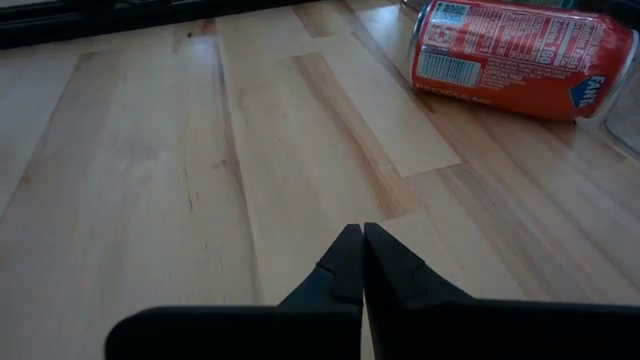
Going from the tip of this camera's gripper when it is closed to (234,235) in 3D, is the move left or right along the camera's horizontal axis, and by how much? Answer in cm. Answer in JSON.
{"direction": "left", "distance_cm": 5.7}

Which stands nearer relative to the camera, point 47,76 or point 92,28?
point 47,76

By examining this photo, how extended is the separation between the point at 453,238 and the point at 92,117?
27.5 cm

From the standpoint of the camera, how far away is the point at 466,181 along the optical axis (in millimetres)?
192

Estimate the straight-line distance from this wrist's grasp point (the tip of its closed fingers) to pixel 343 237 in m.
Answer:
0.017

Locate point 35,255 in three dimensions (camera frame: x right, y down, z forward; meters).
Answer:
(-0.151, 0.039, 0.168)

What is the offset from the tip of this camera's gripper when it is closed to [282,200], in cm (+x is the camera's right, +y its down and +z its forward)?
(-3.4, -0.7, 7.9)

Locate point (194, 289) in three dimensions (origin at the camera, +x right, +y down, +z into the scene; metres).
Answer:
(-0.061, 0.051, 0.152)

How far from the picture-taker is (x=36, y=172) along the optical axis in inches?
8.34

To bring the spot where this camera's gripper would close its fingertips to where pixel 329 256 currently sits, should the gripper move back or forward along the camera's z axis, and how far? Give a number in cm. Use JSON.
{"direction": "back", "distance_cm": 3.0}

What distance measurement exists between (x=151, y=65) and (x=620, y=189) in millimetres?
376

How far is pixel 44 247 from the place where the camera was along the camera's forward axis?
171 mm

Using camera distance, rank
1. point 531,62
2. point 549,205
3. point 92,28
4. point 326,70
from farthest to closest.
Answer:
1. point 92,28
2. point 326,70
3. point 531,62
4. point 549,205

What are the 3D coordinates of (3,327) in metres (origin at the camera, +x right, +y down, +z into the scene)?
(-0.142, 0.065, 0.144)

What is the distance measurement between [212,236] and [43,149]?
159mm

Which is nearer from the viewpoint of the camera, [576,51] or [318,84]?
[576,51]

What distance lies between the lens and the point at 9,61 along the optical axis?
32.7 cm

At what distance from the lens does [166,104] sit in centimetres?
26.1

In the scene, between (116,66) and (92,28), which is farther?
(92,28)

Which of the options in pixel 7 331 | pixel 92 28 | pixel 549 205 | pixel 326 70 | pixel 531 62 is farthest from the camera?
pixel 92 28

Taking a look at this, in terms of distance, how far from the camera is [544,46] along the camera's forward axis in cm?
19.5

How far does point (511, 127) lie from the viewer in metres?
0.224

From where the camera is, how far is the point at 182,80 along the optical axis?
0.286m

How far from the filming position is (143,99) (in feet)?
0.879

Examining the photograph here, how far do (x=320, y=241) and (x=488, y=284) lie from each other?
0.082 metres

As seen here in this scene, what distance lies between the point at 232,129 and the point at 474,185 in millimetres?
166

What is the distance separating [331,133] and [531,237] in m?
0.134
